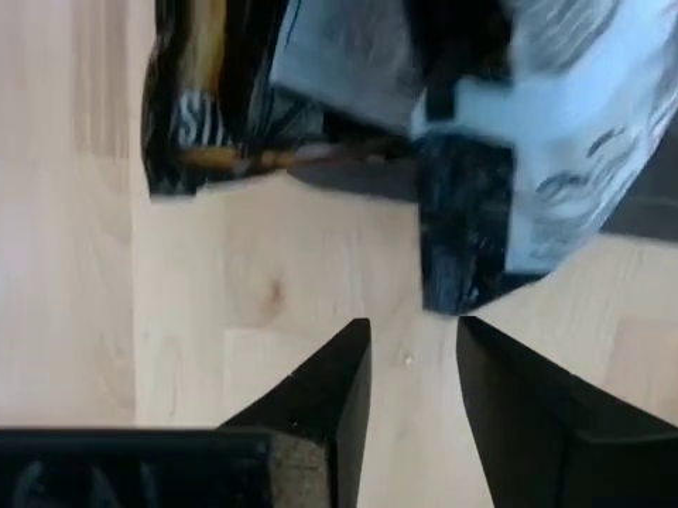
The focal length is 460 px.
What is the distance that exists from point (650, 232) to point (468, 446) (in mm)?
134

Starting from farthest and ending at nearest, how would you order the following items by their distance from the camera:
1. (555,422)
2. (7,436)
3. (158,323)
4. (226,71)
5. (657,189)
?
1. (158,323)
2. (657,189)
3. (226,71)
4. (555,422)
5. (7,436)

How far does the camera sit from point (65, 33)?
20.0cm

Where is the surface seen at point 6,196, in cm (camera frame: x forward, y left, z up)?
(22.3, 15.6, 2.7)

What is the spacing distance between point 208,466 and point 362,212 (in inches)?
6.81

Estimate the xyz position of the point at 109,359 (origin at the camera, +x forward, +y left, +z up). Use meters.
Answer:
(0.239, 0.117, -0.054)

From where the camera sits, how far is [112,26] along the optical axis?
0.644 feet

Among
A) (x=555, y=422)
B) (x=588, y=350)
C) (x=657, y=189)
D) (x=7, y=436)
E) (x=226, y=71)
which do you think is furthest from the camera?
(x=588, y=350)

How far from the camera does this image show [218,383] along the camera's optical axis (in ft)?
0.770

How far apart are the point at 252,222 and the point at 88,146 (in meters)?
0.081

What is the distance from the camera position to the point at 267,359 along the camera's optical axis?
0.228m

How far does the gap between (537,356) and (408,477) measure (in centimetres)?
18.4

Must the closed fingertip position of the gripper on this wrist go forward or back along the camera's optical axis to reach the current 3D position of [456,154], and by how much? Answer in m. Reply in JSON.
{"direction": "back", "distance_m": 0.020}

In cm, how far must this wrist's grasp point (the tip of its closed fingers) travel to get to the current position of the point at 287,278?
11.6

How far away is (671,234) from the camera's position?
7.46 inches

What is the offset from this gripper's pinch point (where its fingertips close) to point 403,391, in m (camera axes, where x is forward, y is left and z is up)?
(0.115, -0.015, -0.049)

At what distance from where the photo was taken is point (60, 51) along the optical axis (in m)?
0.202

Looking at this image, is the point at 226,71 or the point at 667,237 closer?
the point at 226,71

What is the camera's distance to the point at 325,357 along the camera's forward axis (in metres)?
0.081

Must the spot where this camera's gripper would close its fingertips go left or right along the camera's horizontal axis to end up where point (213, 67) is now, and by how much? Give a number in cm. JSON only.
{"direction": "left", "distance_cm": 3.8}

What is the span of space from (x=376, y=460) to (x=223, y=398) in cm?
8.5

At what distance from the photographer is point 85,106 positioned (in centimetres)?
20.7

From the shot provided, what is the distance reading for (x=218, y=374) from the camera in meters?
0.233

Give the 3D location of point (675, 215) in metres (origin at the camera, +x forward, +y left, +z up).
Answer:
(0.187, -0.146, 0.017)

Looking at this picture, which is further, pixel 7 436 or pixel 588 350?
pixel 588 350

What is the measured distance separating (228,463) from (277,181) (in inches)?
6.97

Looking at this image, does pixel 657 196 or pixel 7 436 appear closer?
pixel 7 436
